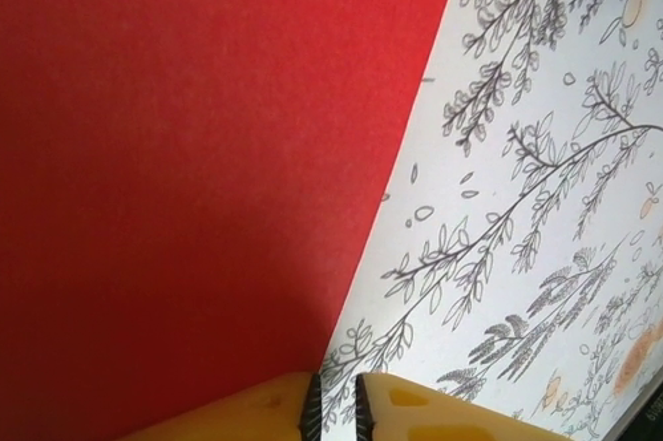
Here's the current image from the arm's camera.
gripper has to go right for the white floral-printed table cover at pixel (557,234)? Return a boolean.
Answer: True
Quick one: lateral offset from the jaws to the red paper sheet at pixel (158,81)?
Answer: 2.0 cm left
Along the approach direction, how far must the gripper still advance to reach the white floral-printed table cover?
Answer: 5.5 cm
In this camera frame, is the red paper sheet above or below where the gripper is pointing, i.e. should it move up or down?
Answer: Up
